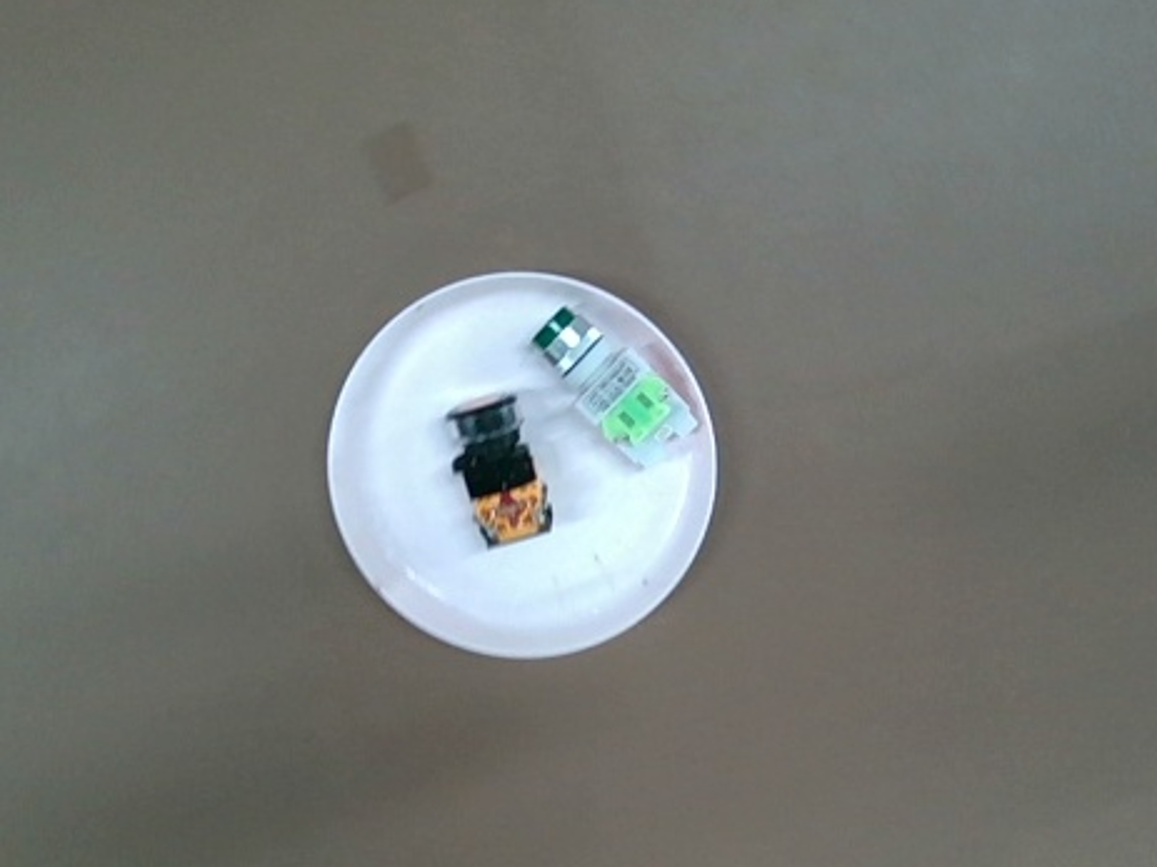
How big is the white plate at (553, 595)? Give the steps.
Physical size ≈ 18.5 cm
Edge pixels: (328, 464), (715, 464)
Size in pixels = 715 - 328 = 387 px
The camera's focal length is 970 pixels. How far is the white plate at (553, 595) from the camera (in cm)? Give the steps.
Depth = focal length · physical size / size in pixels = 970 · 18.5 / 387 = 46.4 cm
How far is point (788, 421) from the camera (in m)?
0.474
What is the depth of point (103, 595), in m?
0.483
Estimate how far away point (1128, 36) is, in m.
0.436
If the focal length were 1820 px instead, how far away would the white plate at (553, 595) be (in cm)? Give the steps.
Depth = focal length · physical size / size in pixels = 1820 · 18.5 / 387 = 87.0 cm
